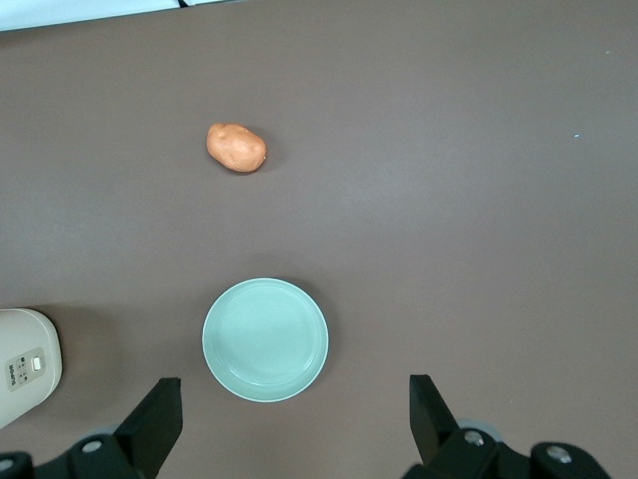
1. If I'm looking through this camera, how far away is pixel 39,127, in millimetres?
Maybe 620 millimetres.
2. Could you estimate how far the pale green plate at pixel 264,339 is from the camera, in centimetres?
Around 62.6 centimetres.
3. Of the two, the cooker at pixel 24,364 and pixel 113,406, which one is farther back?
Pixel 113,406, by depth.
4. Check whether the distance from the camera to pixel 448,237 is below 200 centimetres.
yes
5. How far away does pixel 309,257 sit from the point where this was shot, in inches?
It's 24.7 inches away.
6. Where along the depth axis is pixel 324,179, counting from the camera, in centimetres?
That's 62.2 centimetres.
